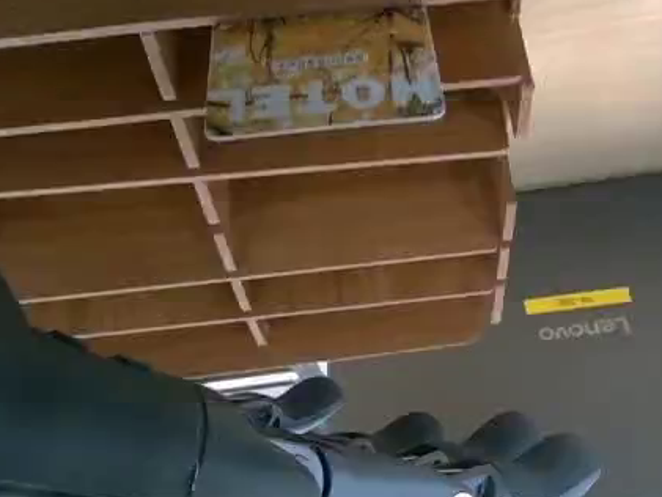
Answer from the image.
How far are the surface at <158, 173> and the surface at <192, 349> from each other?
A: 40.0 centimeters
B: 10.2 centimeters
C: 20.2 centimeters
B
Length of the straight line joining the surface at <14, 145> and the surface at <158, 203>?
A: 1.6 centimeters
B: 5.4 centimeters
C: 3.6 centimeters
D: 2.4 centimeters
B
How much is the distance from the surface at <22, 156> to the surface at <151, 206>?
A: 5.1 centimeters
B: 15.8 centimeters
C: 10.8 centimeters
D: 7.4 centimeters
A
